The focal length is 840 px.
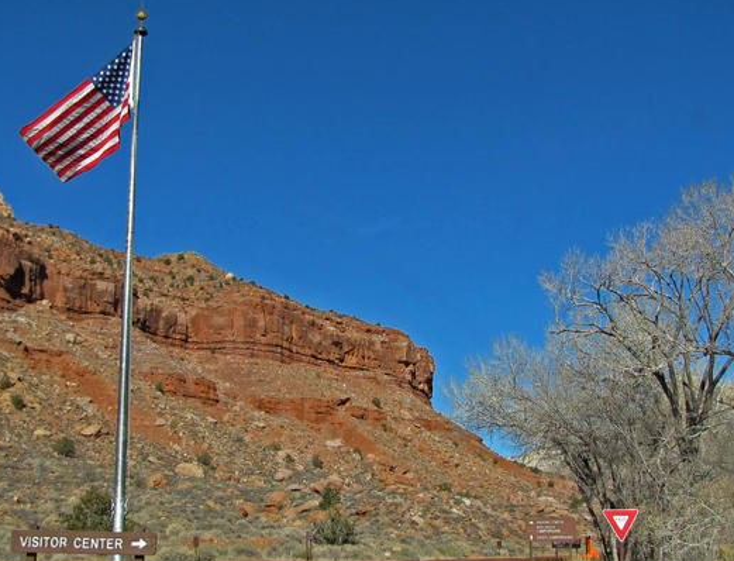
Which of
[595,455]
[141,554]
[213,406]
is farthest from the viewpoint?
[213,406]

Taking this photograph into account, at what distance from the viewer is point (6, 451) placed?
43.9 m

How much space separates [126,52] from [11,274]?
56310 mm

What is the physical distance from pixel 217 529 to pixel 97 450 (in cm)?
1366

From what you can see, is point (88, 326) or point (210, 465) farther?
point (88, 326)

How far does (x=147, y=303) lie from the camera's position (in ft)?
252

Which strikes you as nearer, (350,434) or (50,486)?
(50,486)

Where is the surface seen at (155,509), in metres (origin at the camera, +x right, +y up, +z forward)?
(-10.29, -11.18, 41.00)

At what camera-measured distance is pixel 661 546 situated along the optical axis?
16950 mm

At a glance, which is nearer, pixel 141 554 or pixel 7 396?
pixel 141 554

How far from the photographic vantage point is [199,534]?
3760 centimetres

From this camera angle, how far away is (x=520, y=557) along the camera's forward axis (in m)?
43.5

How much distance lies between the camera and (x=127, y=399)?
10476 millimetres

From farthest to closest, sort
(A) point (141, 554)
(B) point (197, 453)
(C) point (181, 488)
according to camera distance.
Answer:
(B) point (197, 453), (C) point (181, 488), (A) point (141, 554)

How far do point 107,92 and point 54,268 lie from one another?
200ft

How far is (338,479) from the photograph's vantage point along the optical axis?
58.4 meters

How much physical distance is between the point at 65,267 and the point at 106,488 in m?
32.5

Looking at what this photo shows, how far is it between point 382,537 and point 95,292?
3691 centimetres

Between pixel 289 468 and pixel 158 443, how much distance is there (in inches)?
371

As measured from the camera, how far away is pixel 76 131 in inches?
480

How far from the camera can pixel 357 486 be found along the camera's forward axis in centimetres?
6002

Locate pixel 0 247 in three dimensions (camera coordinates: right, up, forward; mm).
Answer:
(-26885, 2366, 63474)

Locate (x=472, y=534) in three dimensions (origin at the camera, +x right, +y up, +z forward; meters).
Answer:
(6.44, -15.51, 50.31)
